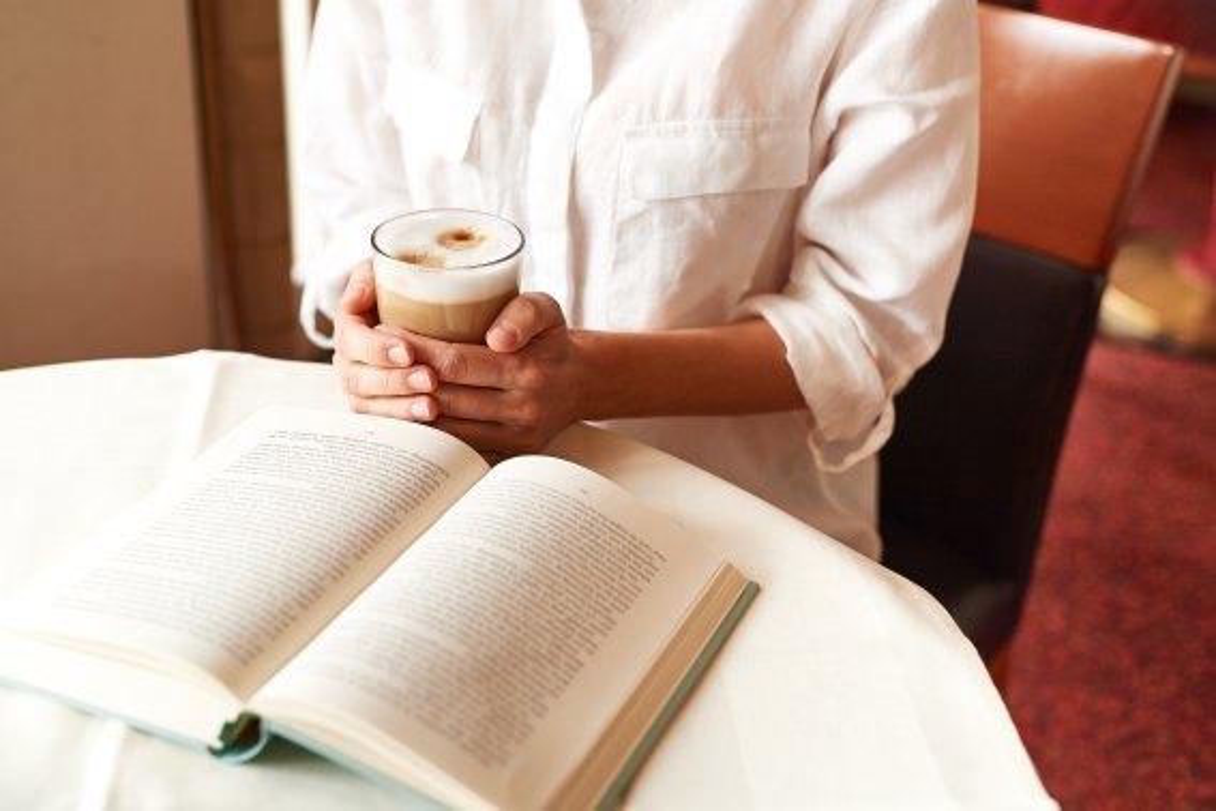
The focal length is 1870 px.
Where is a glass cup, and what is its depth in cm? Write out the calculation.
Location: (445, 271)
Endpoints: (376, 279), (520, 262)
Size in pixels = sqrt((520 - 376)^2 + (279 - 262)^2) = 145 px
Actual size ≈ 8.2 cm
Distance from the camera = focal length * actual size / size in pixels = 1870 * 8.2 / 145 = 105.8 cm
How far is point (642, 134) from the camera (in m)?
1.185
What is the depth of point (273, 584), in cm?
92.1
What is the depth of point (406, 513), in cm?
99.1
